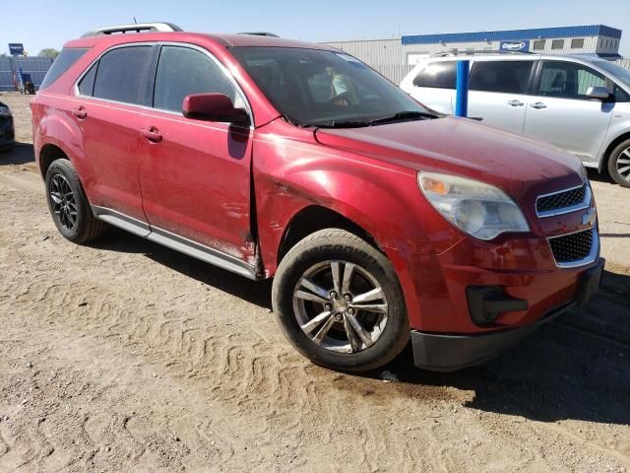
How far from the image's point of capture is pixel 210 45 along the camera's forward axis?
3695mm

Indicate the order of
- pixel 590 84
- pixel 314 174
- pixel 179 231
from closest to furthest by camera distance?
pixel 314 174 < pixel 179 231 < pixel 590 84

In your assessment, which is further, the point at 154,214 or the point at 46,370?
the point at 154,214

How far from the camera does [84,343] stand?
3.44 m

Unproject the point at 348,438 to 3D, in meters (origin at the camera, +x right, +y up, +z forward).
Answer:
(0.16, -0.95, 2.59)

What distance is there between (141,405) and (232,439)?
57cm

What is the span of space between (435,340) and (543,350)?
1.10m

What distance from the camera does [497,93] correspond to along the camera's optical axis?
8.68 metres

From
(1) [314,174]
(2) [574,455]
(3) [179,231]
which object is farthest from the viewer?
(3) [179,231]

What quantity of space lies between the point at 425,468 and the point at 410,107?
2573mm

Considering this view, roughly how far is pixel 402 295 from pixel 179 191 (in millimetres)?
1796

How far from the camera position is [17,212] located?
21.2 ft

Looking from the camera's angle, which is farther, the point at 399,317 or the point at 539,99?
the point at 539,99

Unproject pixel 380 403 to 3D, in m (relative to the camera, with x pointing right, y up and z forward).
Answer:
(0.34, -0.87, 2.87)

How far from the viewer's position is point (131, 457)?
2443mm

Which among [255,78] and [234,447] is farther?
[255,78]

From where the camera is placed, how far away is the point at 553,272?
2.65 meters

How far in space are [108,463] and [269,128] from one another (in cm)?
192

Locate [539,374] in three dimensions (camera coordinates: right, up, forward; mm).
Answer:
(1274, -783, 3127)

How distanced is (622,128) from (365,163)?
6.36 meters

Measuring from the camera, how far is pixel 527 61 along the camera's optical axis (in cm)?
849

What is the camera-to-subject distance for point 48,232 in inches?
223

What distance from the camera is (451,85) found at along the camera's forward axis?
9.07 m
